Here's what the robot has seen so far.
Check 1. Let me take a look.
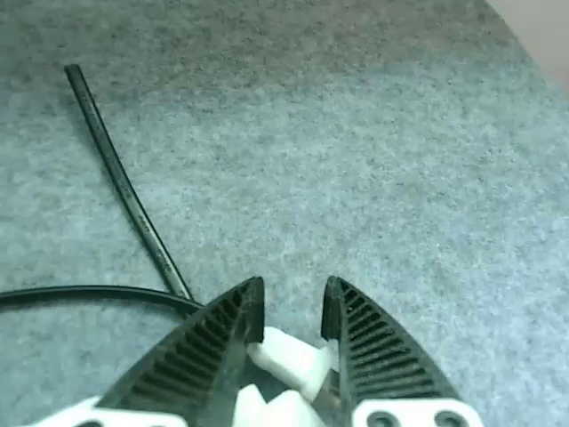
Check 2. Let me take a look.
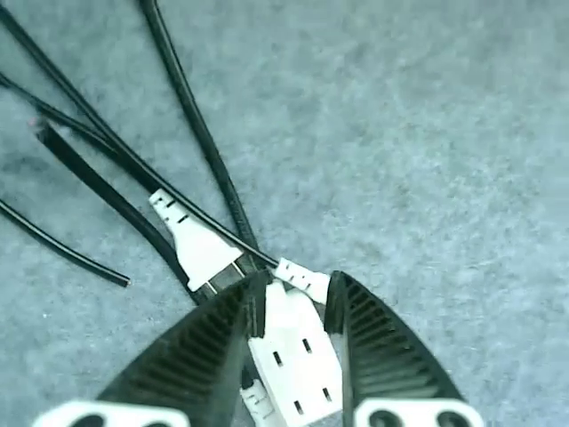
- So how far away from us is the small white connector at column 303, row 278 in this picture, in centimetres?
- 16 cm
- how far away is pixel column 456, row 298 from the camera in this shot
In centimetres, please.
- 18 cm
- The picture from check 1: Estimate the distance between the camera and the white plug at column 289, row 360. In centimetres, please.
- 12 cm
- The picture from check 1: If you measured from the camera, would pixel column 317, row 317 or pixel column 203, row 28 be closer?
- Pixel column 317, row 317
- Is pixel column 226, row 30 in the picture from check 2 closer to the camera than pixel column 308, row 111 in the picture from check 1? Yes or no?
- Yes
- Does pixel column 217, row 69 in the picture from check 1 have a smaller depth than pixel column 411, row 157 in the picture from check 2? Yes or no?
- No
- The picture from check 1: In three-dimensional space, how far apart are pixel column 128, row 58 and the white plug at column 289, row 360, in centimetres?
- 16 cm
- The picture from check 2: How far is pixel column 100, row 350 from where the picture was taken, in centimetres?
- 16 cm
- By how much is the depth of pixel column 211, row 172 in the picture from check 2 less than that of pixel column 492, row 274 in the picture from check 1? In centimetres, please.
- 3 cm
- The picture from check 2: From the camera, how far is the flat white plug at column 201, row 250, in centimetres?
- 16 cm
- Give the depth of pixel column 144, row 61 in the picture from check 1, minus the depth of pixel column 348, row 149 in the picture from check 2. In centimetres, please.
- 3 cm
